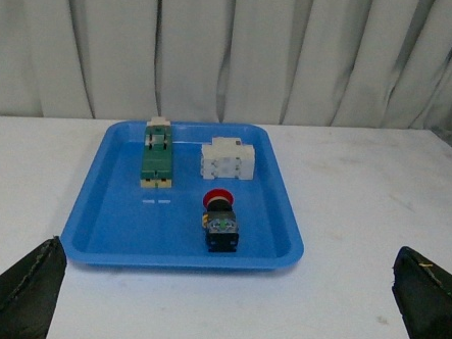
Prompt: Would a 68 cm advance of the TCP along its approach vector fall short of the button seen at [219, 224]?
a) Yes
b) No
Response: b

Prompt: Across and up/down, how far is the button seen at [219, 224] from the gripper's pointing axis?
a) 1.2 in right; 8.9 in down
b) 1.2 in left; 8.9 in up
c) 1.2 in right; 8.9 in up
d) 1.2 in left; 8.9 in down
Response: a

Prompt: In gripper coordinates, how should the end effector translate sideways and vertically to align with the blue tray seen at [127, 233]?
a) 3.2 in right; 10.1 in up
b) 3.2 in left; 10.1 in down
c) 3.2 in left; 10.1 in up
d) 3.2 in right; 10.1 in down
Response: b

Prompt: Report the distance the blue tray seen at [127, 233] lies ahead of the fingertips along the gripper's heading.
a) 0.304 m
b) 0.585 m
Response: a

